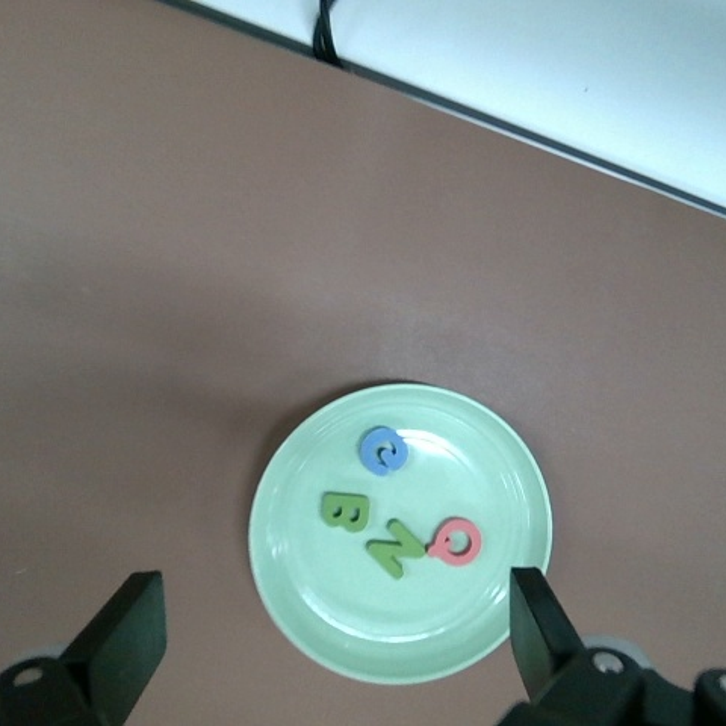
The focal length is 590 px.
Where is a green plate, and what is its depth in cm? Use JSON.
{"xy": [383, 619], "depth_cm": 39.7}
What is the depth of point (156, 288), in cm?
38.3
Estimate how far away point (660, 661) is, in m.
0.420
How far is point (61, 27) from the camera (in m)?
0.372
